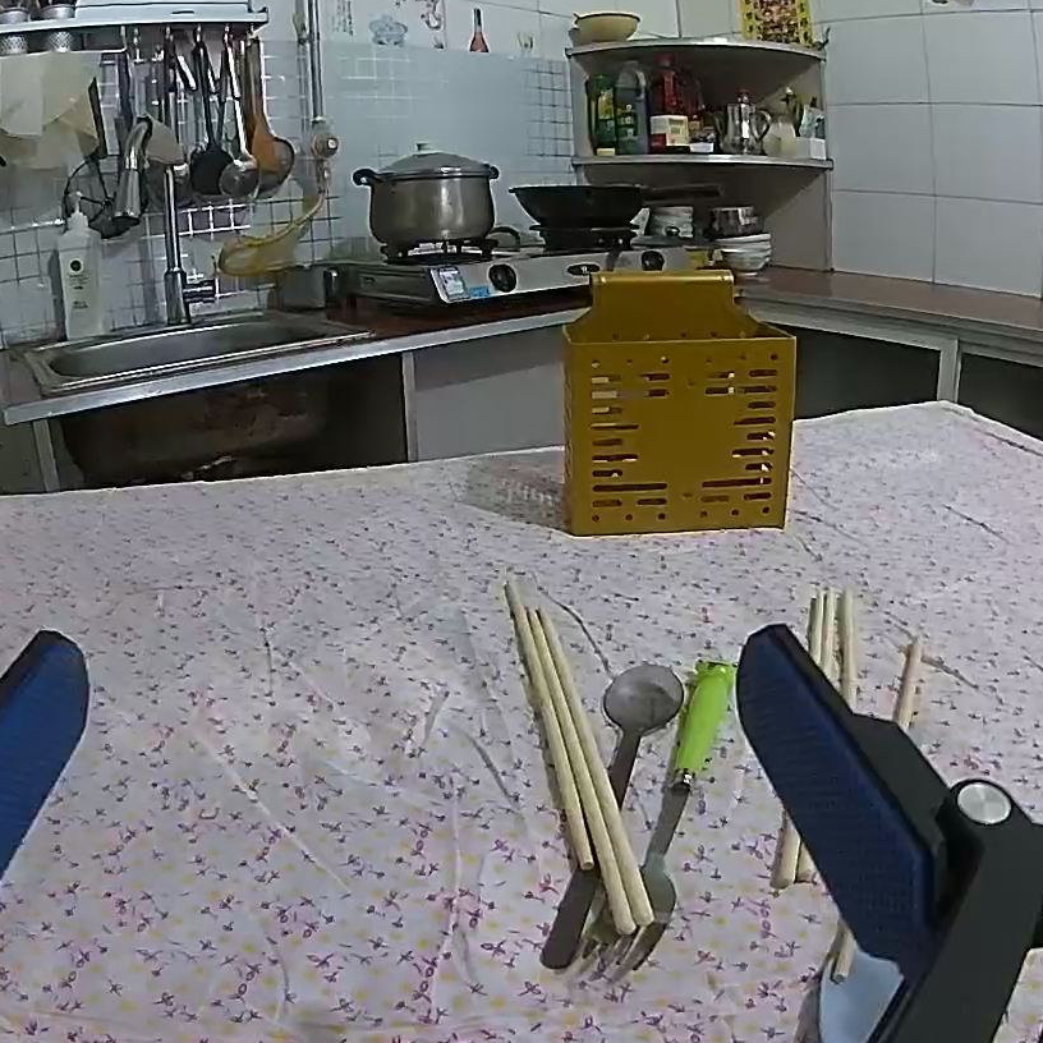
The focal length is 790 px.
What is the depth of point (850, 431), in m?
0.667
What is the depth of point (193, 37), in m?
1.449
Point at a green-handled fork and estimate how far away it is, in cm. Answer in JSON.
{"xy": [716, 678], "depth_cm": 32.7}
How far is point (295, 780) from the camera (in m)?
0.299
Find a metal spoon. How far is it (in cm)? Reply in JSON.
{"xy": [646, 695], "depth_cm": 33.6}
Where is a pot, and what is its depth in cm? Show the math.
Location: (432, 193)
Endpoints: (371, 201), (491, 191)
Span in pixels = √((491 − 371)² + (201 − 191)²) = 120 px
Actual span ≈ 23.5 cm
Distance from the camera = focal length × actual span / span in pixels = 790 × 23.5 / 120 = 154.7 cm
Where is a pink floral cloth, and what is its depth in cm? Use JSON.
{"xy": [254, 996], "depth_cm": 19.2}
